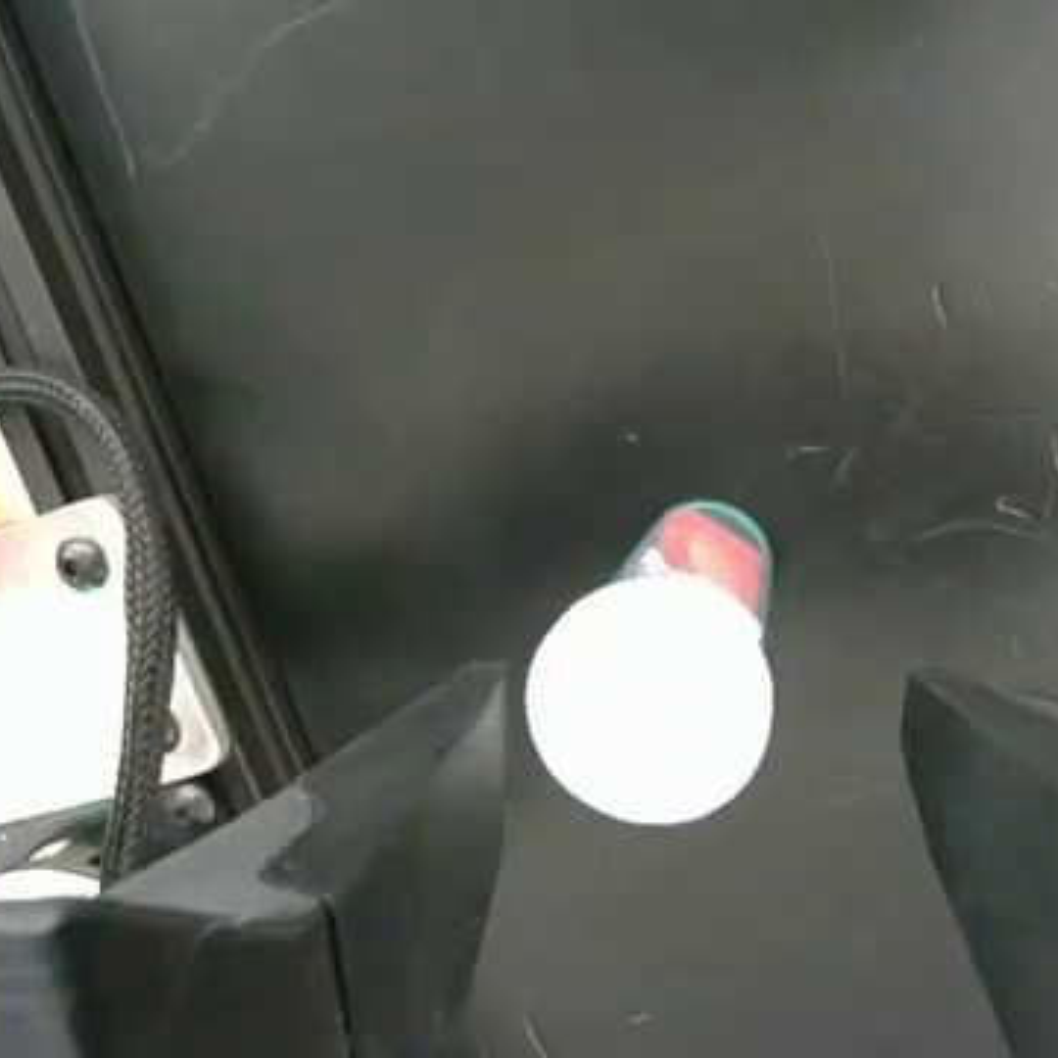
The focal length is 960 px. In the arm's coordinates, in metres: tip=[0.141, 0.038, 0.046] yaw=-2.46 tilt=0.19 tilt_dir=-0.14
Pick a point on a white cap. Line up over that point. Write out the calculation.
White cap: at (648, 680)
Spot straight below the gripper: (713, 703)
Error right in the picture: about -0.007 m
Error up in the picture: about 0.003 m
Picture right, in the arm's axes = (cos(yaw), sin(yaw)) = (cos(-2.46), sin(-2.46)) = (-0.777, -0.630)
Picture up, in the arm's axes = (-sin(yaw), cos(yaw)) = (0.630, -0.777)
Move = error right * picture right + error up * picture up = -0.007 * (-0.777, -0.630) + 0.003 * (0.630, -0.777) = (0.007, 0.002) m
New position = tip + move = (0.141, 0.038) + (0.007, 0.002) = (0.148, 0.040) m
Length of the move = sqrt(0.007^2 + 0.002^2) = 0.007 m
Lined up before moving (within 0.02 m)? 0.007 < 0.02, so yes
